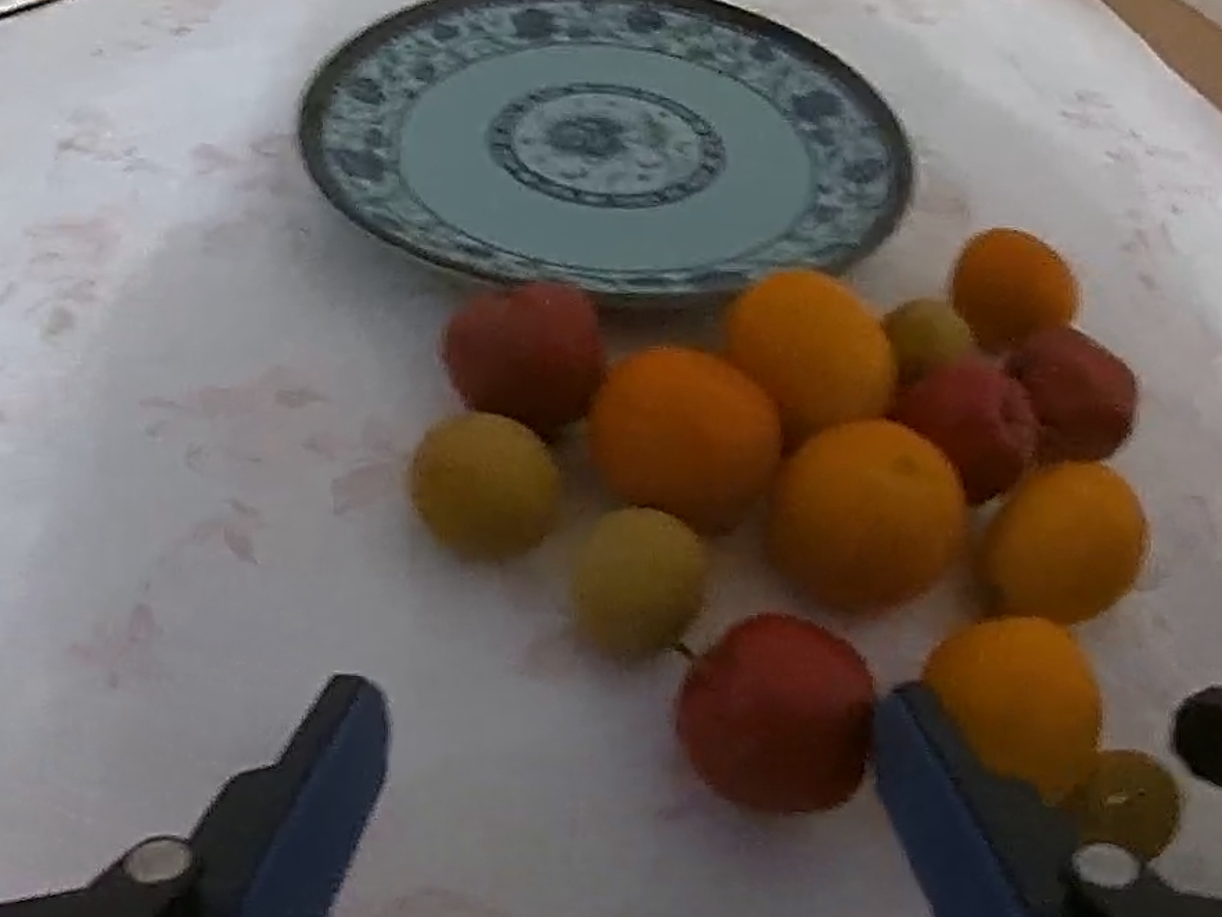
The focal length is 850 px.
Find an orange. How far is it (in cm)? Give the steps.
Location: (870, 507)
Opposite edges: (801, 589), (929, 444)
Size in the image = √((929 - 801)² + (589 - 444)²) = 193 px
True size ≈ 3.4 cm
Depth = focal length × true size / size in the image = 850 × 3.4 / 193 = 15.0 cm
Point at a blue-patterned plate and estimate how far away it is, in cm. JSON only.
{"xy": [640, 146], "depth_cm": 23.6}
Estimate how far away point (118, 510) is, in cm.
15.3
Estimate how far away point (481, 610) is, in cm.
15.1
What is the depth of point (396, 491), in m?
0.16
